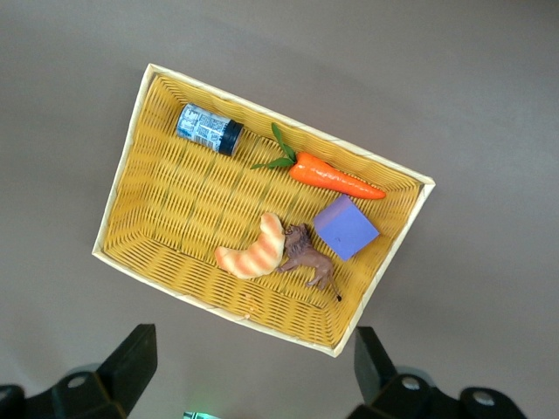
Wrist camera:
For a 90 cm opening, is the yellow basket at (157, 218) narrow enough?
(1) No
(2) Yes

(2) Yes

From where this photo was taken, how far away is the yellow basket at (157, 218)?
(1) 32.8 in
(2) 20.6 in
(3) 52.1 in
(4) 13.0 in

(2) 20.6 in

